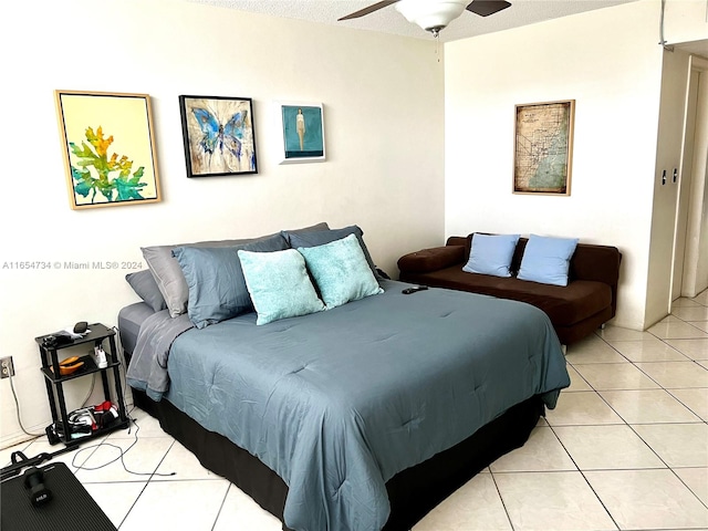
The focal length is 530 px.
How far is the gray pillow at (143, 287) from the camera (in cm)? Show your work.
Edge pixels: (135, 271), (156, 311)
Real size parallel to the image plane ≈ 26.8 cm
Size in pixels = √((156 - 135)² + (311 - 271)²) = 45 px
Distance from the camera = focal length · real size / size in pixels = 530 · 26.8 / 45 = 315.6 cm
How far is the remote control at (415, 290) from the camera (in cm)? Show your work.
Edge pixels: (401, 293), (427, 286)
Real size parallel to the image plane ≈ 16.8 cm
Size in pixels = √((427 - 401)² + (293 - 286)²) = 27 px
Distance from the camera = focal length · real size / size in pixels = 530 · 16.8 / 27 = 329.8 cm
